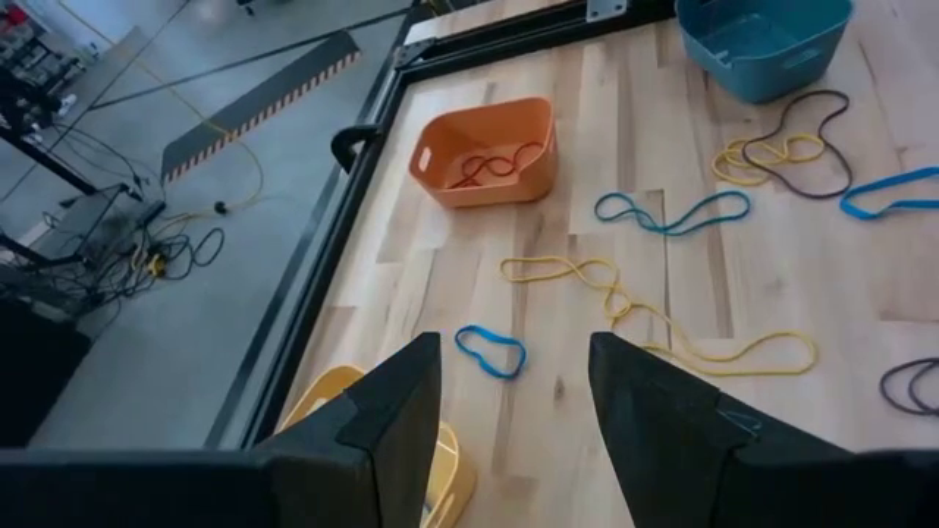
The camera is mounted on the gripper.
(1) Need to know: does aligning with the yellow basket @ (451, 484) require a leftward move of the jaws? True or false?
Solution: True.
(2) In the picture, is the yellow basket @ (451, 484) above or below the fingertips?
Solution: Below.
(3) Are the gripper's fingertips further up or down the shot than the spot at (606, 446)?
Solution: Up.
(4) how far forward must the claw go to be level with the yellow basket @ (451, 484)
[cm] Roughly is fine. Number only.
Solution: 15
